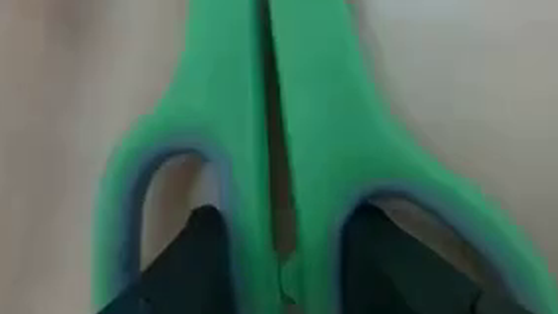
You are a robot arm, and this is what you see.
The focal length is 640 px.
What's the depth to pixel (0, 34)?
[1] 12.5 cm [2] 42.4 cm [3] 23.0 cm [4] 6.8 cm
[1]

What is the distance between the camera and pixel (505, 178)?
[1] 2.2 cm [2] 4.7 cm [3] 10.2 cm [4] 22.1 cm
[3]

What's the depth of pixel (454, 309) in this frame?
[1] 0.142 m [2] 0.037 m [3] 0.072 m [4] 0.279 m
[3]

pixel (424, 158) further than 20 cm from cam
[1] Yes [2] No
[2]

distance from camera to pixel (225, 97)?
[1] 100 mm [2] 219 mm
[1]

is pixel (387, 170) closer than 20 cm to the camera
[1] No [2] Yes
[2]

